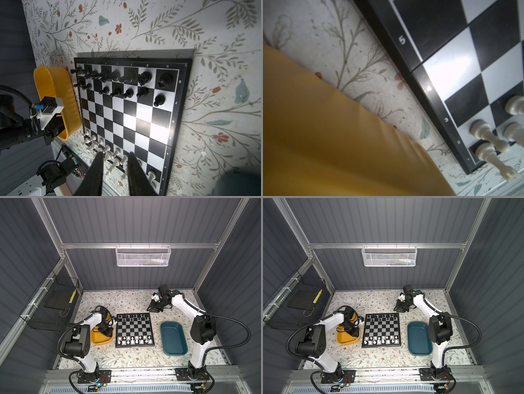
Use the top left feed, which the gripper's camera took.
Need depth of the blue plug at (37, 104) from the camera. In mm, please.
235mm.
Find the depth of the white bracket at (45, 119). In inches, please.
10.5in.
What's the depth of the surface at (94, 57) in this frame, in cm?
26.9cm.
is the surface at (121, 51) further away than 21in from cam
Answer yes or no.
No.
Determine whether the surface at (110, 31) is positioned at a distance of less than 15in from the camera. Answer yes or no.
Yes.
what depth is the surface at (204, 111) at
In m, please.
0.184m.
